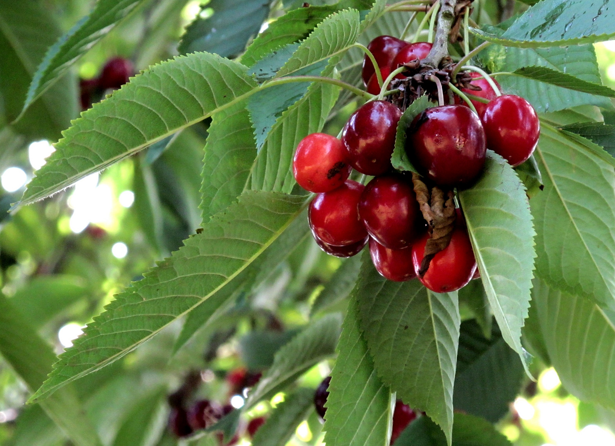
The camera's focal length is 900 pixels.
Jaw opening for the cluster of cherries near (392, 190)?
A) 3.4 cm B) 1.7 cm C) 13.2 cm D) 6.7 cm
D) 6.7 cm

is the cherry near (448, 144) over 1 cm wide
A) Yes B) No
A) Yes

what's the real distance the cherry stem near (373, 61) to the cherry near (448, 144)
A) 2.8 cm B) 6.0 cm C) 28.6 cm D) 13.1 cm
B) 6.0 cm

